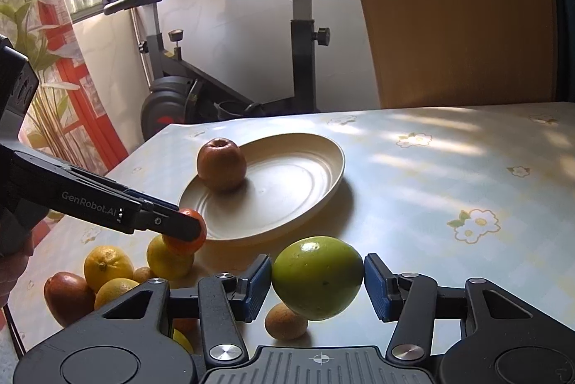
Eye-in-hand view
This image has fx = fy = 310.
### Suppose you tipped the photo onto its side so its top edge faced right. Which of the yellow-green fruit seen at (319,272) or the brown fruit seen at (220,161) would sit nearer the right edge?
the brown fruit

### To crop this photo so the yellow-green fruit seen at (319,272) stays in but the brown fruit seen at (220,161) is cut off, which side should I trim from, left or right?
left

